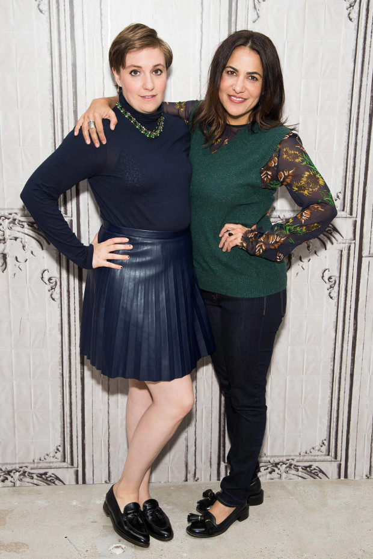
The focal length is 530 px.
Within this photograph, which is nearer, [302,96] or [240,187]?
[240,187]

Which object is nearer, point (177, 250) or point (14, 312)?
point (177, 250)

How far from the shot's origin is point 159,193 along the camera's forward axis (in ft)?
5.92

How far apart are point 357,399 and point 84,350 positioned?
1.28 meters

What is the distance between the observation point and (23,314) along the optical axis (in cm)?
228

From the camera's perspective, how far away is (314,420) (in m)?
2.48

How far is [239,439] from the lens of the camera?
2.09 meters

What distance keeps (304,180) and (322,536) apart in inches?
54.8

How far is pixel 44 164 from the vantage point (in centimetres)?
175

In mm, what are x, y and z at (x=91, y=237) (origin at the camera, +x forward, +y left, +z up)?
(2219, 395, 177)

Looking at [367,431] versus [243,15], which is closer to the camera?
[243,15]

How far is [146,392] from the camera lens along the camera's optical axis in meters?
2.16

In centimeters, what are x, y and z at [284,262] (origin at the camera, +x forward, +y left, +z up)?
(202, -37, 6)

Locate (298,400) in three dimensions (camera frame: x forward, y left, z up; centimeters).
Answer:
(245, -51, -56)

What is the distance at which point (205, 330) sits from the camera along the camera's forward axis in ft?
6.63

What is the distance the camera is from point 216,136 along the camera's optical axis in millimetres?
1910

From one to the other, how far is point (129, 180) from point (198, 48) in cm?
71

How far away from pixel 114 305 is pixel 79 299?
18.9 inches

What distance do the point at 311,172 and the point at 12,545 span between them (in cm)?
176

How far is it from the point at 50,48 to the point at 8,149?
425mm

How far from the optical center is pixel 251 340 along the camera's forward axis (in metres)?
1.95
